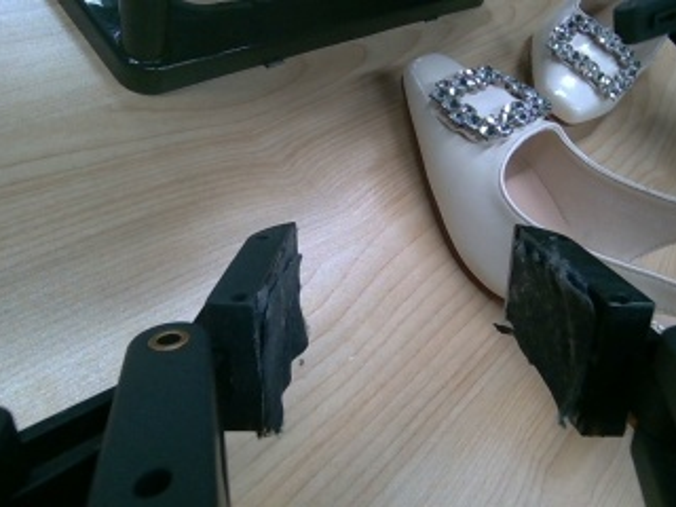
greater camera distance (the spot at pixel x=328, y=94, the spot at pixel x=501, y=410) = The spot at pixel x=328, y=94
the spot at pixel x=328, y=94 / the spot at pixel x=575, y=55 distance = 16 centimeters
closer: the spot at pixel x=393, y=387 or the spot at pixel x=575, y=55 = The spot at pixel x=393, y=387
